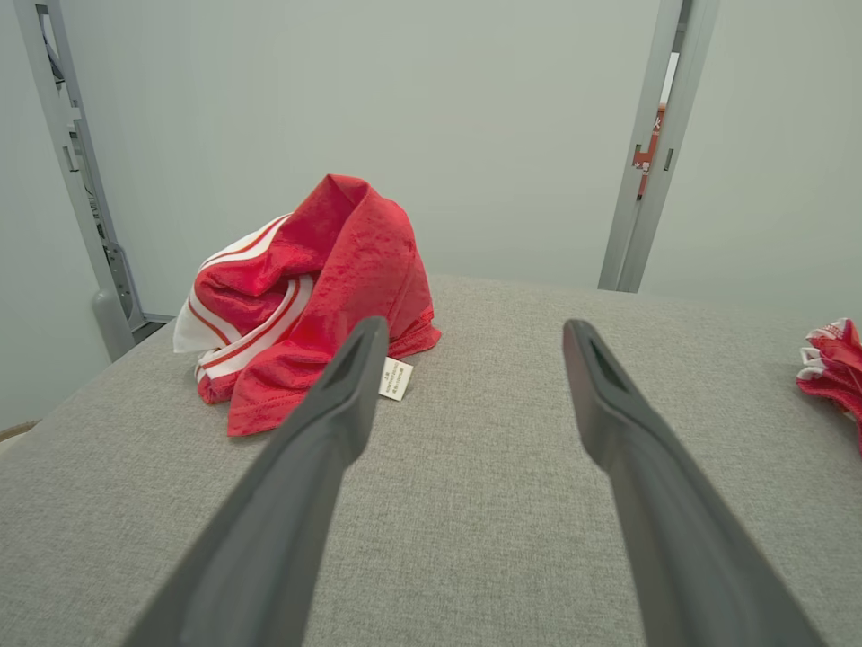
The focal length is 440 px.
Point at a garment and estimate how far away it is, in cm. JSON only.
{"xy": [313, 296], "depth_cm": 28.4}
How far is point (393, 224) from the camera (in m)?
0.286
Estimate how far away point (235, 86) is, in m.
0.720
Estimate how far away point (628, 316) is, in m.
0.439
